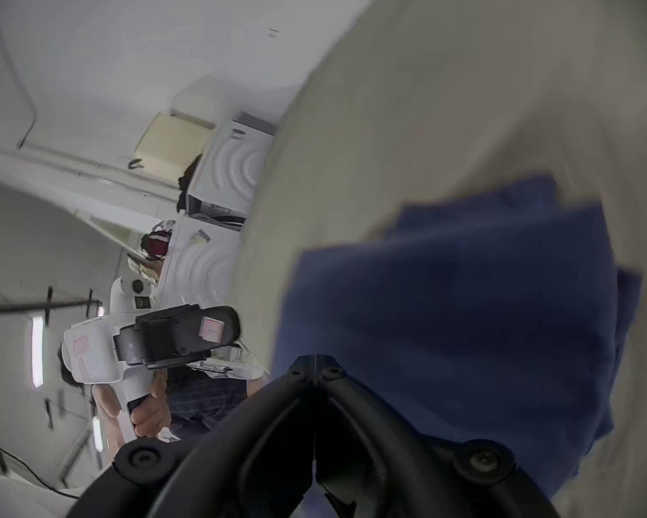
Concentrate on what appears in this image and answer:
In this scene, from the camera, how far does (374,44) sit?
308mm

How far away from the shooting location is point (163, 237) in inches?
40.42

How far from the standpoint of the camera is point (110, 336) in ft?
0.55

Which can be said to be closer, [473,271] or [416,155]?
[473,271]

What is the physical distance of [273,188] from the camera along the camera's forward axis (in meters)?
0.71

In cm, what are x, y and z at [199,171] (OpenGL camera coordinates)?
(-64.6, 45.7, -113.6)

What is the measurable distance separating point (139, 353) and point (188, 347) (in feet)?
0.15

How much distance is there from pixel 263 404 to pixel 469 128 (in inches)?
7.63

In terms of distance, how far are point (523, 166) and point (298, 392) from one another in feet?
0.50

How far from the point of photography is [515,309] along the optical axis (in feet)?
0.32

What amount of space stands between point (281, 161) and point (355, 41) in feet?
1.39

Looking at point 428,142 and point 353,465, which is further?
point 428,142

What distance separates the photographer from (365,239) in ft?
0.74

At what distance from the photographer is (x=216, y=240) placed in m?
1.14

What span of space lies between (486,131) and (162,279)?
1121 millimetres

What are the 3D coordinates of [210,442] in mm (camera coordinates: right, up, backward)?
(-29, -49, -49)

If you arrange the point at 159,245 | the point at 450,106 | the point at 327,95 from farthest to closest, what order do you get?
1. the point at 159,245
2. the point at 327,95
3. the point at 450,106

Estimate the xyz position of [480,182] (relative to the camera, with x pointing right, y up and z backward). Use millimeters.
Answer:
(95, 45, -126)

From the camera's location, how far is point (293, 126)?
2.436 ft

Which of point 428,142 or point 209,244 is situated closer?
point 428,142

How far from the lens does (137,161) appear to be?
124.4cm

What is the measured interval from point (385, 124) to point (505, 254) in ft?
0.62

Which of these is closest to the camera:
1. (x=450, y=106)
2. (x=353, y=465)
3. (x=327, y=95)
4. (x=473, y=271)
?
(x=353, y=465)
